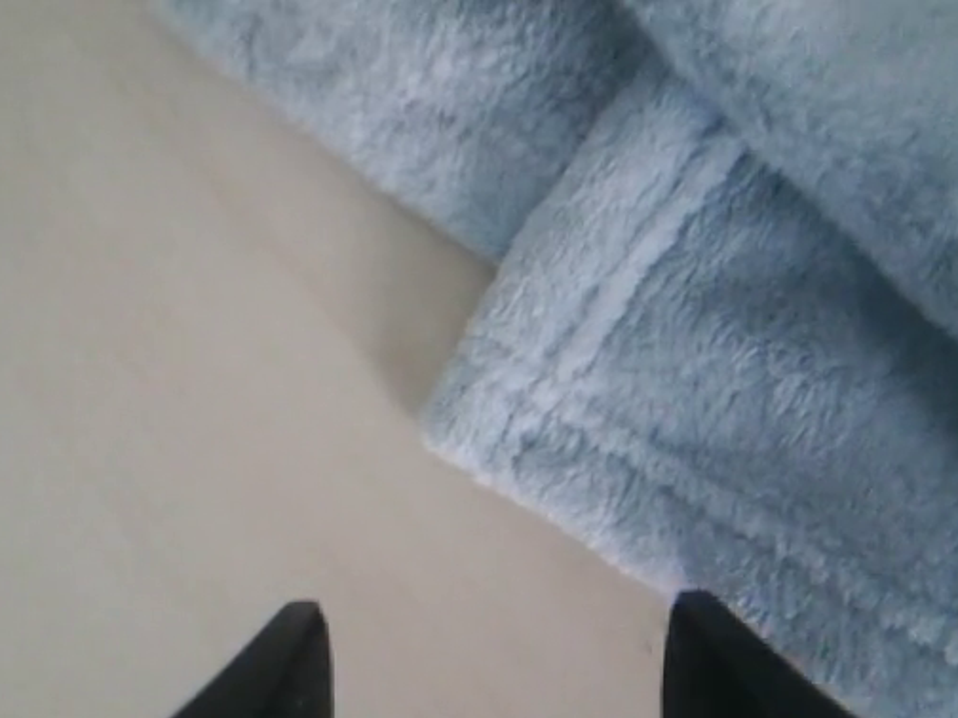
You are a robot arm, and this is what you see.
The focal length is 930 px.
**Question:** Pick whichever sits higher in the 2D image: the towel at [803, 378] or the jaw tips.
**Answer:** the towel at [803, 378]

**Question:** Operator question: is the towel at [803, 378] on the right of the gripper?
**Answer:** yes

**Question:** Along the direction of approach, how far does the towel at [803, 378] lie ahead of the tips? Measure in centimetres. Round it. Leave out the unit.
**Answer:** 4

